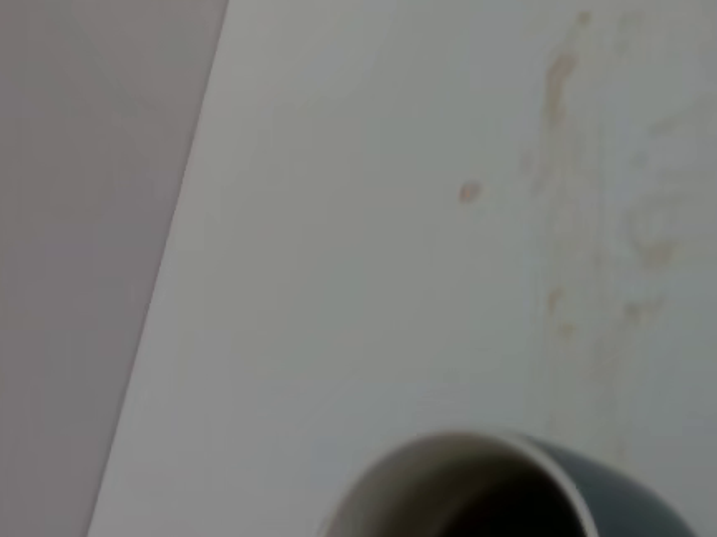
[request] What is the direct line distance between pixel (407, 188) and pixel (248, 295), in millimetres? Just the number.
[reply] 87
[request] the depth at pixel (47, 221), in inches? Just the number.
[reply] 17.3
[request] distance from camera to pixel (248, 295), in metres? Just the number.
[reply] 0.445
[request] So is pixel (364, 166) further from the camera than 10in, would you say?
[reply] yep
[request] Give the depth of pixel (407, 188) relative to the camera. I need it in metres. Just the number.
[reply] 0.417
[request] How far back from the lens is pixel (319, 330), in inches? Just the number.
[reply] 16.2
